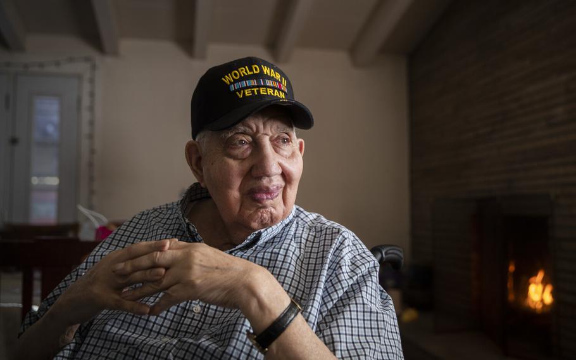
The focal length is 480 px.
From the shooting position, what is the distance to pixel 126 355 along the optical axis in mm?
1020

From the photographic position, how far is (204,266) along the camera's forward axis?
0.87 meters

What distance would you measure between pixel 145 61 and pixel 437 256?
3.72 metres

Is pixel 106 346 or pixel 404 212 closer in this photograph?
pixel 106 346

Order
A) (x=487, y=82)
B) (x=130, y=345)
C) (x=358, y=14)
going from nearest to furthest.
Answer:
(x=130, y=345) < (x=487, y=82) < (x=358, y=14)

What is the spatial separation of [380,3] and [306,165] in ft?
6.23

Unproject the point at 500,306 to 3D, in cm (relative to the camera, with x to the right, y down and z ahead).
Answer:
(152, 90, 345)

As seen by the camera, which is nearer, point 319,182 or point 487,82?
point 487,82

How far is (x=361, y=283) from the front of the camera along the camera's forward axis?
105 cm

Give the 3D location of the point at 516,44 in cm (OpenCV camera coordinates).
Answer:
(180, -107, 380)

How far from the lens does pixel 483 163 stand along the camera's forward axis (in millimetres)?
4223

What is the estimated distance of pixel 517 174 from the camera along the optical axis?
148 inches

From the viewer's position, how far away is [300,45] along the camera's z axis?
558 cm

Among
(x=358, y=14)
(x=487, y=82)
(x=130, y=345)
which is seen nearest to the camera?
(x=130, y=345)

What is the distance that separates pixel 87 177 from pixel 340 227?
4.60 m

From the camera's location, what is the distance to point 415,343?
12.6 feet

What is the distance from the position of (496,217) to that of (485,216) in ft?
0.83

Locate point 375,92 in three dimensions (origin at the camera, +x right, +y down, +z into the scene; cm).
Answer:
(104, -105, 580)

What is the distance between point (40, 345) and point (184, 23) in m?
4.45

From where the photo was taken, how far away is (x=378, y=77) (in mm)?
5820

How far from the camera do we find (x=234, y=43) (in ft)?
17.9

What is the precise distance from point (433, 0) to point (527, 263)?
283cm

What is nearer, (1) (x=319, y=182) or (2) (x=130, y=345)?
(2) (x=130, y=345)
